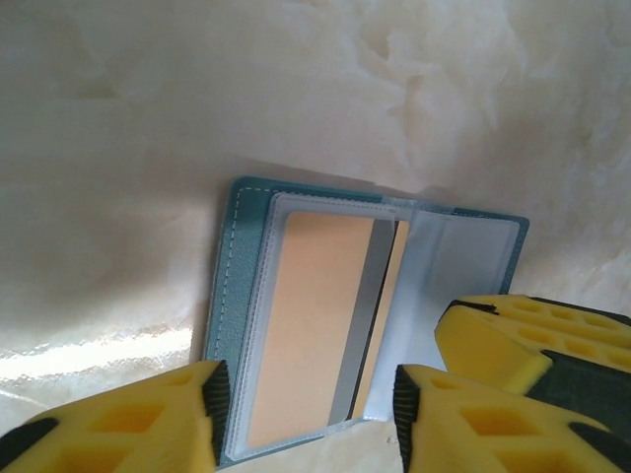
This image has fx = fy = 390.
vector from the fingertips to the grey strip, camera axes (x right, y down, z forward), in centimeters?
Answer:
(2.6, -3.5, 4.7)
